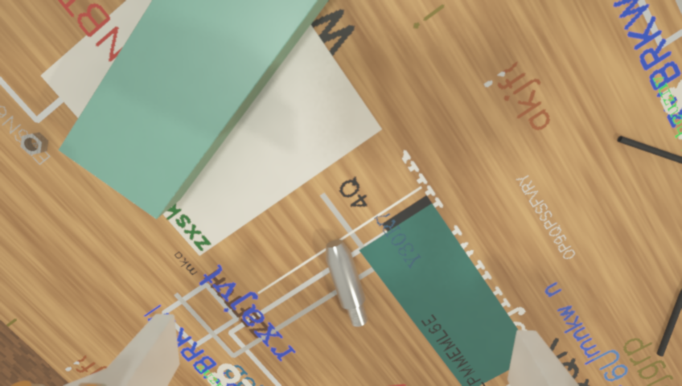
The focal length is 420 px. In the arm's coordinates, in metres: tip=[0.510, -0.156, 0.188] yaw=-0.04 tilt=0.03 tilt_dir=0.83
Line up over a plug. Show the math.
Plug: at (347, 281)
Going straight down, the gripper lands at: (344, 226)
Offset right in the image: about 0.003 m
Offset up in the image: about -0.024 m
Image right, in the arm's axes = (cos(yaw), sin(yaw)) = (cos(-0.04), sin(-0.04)) = (0.999, -0.040)
Image up, in the arm's axes = (-sin(yaw), cos(yaw)) = (0.040, 0.999)
Move = offset right * image right + offset up * image up = 0.003 * (0.999, -0.040) + (-0.024) * (0.040, 0.999) = (0.002, -0.024) m
Goal = tip + move = (0.510, -0.156) + (0.002, -0.024) = (0.512, -0.180) m
Length of the move = sqrt(0.002^2 + (-0.024)^2) = 0.024 m
Lined up already (within 0.02 m)? 0.024 >= 0.02, so no
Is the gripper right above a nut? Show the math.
Nut: at (29, 145)
Going straight down, the gripper lands at: (344, 226)
Offset right in the image: about -0.156 m
Offset up in the image: about 0.039 m
Image right, in the arm's axes = (cos(yaw), sin(yaw)) = (cos(-0.04), sin(-0.04)) = (0.999, -0.040)
Image up, in the arm's axes = (-sin(yaw), cos(yaw)) = (0.040, 0.999)
Move = offset right * image right + offset up * image up = -0.156 * (0.999, -0.040) + 0.039 * (0.040, 0.999) = (-0.154, 0.045) m
Goal = tip + move = (0.510, -0.156) + (-0.154, 0.045) = (0.356, -0.111) m
Length of the move = sqrt((-0.154)^2 + 0.045^2) = 0.160 m
Lined up (within 0.02 m)? 0.160 >= 0.02, so no
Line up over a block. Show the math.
Block: at (182, 92)
Going straight down, the gripper lands at: (344, 226)
Offset right in the image: about -0.069 m
Offset up in the image: about 0.068 m
Image right, in the arm's axes = (cos(yaw), sin(yaw)) = (cos(-0.04), sin(-0.04)) = (0.999, -0.040)
Image up, in the arm's axes = (-sin(yaw), cos(yaw)) = (0.040, 0.999)
Move = offset right * image right + offset up * image up = -0.069 * (0.999, -0.040) + 0.068 * (0.040, 0.999) = (-0.066, 0.071) m
Goal = tip + move = (0.510, -0.156) + (-0.066, 0.071) = (0.444, -0.085) m
Length of the move = sqrt((-0.066)^2 + 0.071^2) = 0.097 m
Lined up already (within 0.02 m)? 0.097 >= 0.02, so no
